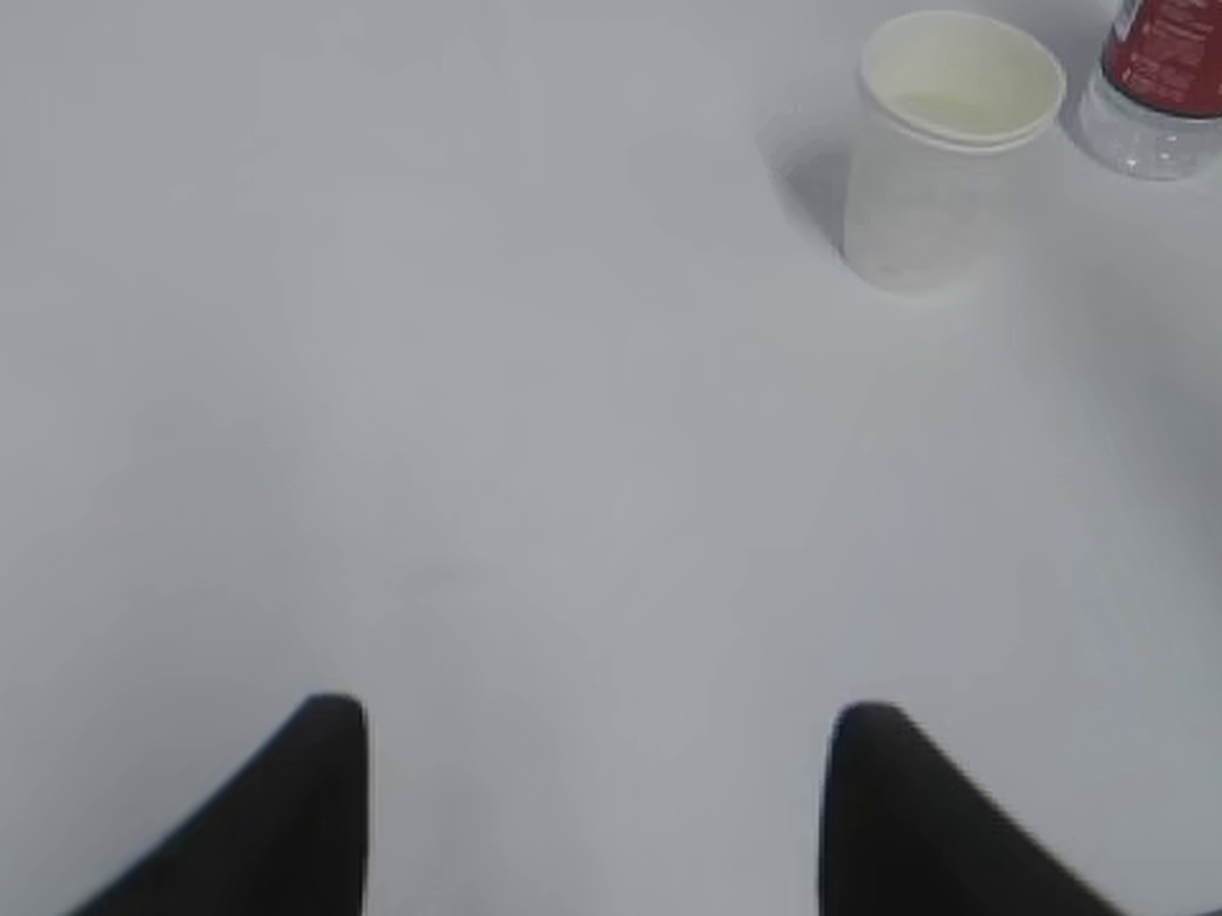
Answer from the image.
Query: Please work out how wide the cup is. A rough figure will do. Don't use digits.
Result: six centimetres
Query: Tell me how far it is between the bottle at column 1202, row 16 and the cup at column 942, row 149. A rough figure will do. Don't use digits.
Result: fourteen centimetres
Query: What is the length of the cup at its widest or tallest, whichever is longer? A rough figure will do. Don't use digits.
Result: ten centimetres
